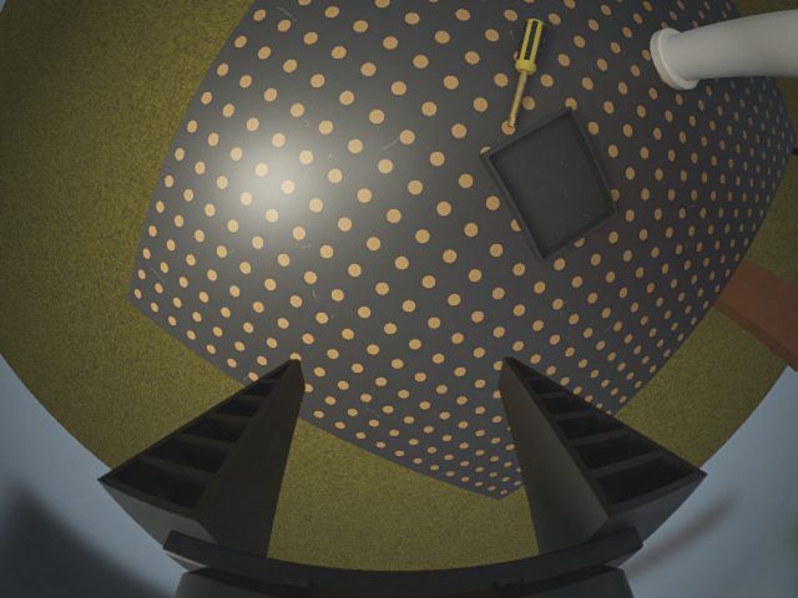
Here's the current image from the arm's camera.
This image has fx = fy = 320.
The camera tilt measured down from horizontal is 65°.
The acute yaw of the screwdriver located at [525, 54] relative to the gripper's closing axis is 75°.
